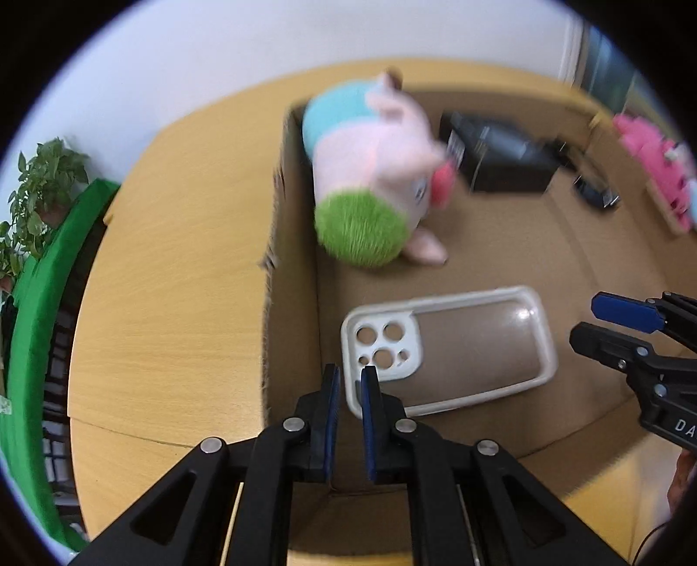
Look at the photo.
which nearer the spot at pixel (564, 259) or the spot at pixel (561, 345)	spot at pixel (561, 345)
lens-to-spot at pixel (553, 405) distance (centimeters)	14
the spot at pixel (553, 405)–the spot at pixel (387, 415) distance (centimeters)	15
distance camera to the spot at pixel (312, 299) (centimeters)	19
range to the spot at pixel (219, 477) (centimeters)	5
